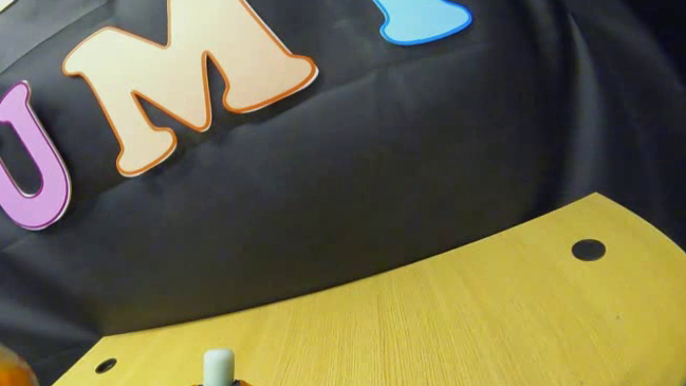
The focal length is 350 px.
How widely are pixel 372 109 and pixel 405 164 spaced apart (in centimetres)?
10.5

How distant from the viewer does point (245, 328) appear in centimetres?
49.3

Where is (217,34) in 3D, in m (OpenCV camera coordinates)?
(-0.176, -0.307, 0.483)

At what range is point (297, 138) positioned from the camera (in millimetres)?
519

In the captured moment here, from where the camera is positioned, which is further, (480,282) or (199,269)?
(199,269)

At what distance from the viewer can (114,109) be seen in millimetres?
483

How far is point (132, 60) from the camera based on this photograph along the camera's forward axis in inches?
18.53

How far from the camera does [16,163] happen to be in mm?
452

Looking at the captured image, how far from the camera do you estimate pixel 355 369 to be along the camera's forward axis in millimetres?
327

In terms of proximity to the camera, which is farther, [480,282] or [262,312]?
[262,312]

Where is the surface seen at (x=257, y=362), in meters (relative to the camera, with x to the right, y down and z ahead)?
(-0.100, 0.253, 0.388)

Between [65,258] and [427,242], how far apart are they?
72.1cm

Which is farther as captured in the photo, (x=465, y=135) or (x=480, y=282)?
(x=465, y=135)

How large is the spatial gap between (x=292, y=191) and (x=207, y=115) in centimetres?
19.5

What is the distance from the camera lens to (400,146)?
1.709ft

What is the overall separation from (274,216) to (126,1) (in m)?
0.539

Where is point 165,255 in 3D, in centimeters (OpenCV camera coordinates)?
(-32.0, 12.6, 54.5)

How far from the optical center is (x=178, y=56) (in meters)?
0.481

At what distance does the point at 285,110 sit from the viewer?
0.513 meters

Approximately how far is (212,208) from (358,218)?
0.793ft

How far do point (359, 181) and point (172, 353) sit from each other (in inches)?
17.75
